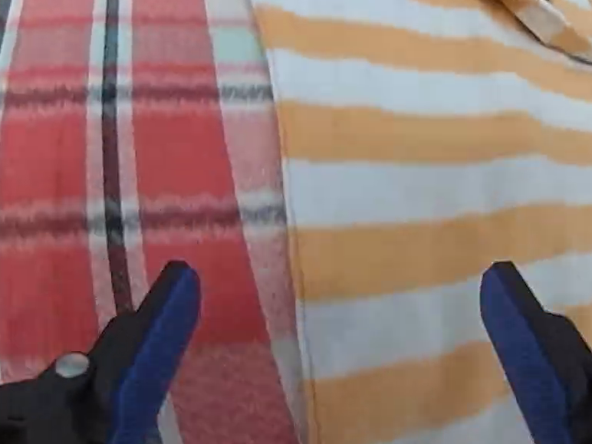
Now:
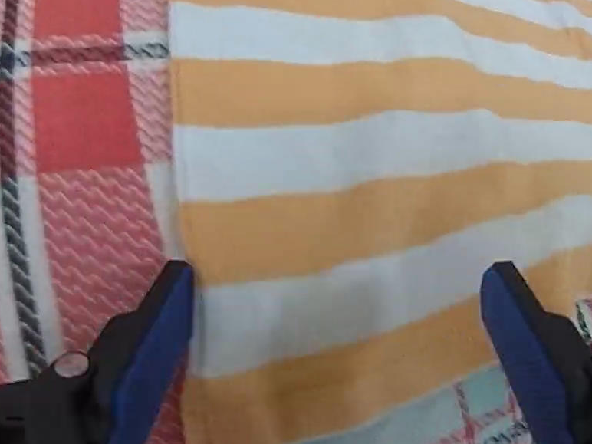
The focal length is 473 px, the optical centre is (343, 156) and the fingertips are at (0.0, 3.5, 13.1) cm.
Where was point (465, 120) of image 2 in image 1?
[552, 259]
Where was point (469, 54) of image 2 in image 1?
[558, 188]
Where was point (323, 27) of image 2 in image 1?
[424, 170]
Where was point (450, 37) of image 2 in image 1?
[540, 169]
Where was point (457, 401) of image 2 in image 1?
out of view
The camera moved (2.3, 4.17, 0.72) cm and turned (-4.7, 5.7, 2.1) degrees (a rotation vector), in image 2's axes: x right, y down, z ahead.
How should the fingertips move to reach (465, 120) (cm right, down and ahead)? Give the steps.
In image 1: (552, 259)
Lens distortion: too large to triangulate
Depth by eye ≈ 19.1 cm
Right of the camera ≈ 5.1 cm
Down from the camera ≈ -1.5 cm
From the fingertips = (right, down, depth) − fingertips = (5.1, -1.5, 19.1) − (0.0, 3.5, 13.1) = (5.1, -5.0, 6.0) cm
Would closing now pinch that exact spot? no
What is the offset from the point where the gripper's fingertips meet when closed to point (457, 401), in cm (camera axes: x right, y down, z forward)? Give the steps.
In image 1: out of view, so can't triangulate
Depth by eye ≈ 13.5 cm
Right of the camera ≈ 3.7 cm
Down from the camera ≈ 7.9 cm
From the fingertips = (right, down, depth) − fingertips = (3.7, 7.9, 13.5) − (0.0, 3.5, 13.1) = (3.7, 4.4, 0.4) cm
Would closing now pinch that exact spot? no
